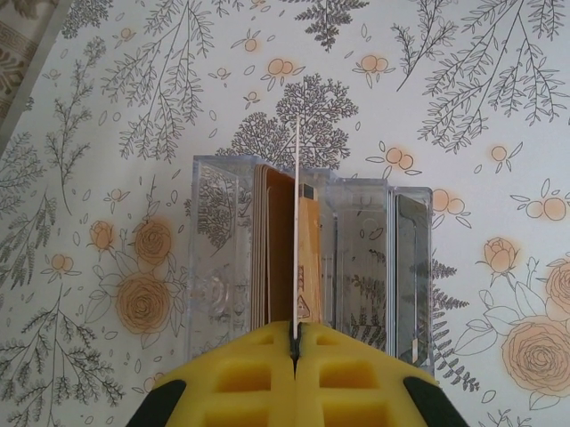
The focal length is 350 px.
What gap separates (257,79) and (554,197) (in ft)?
0.62

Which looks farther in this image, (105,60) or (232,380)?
(105,60)

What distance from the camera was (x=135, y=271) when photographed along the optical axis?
0.761 feet

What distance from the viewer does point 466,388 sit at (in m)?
0.19

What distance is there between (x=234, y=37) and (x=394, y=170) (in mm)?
140

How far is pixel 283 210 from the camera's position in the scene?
125 millimetres

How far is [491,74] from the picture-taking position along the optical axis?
20.4 cm

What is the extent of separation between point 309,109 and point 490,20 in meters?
0.12

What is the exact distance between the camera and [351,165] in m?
0.21

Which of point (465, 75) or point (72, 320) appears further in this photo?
point (72, 320)

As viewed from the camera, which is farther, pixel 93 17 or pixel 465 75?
pixel 93 17

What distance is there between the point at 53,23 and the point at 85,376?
26.6 centimetres

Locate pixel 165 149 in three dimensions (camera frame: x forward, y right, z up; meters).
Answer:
(0.237, -0.084, 0.045)

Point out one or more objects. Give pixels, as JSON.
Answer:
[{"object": "thin card", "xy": [296, 223]}, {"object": "clear rack", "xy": [215, 268]}, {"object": "tan-orange card", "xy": [309, 258]}]

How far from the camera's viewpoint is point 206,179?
0.18 m

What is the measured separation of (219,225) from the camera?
0.18 metres

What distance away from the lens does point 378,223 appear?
207 millimetres

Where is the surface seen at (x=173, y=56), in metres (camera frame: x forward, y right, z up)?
(0.243, -0.081, 0.111)
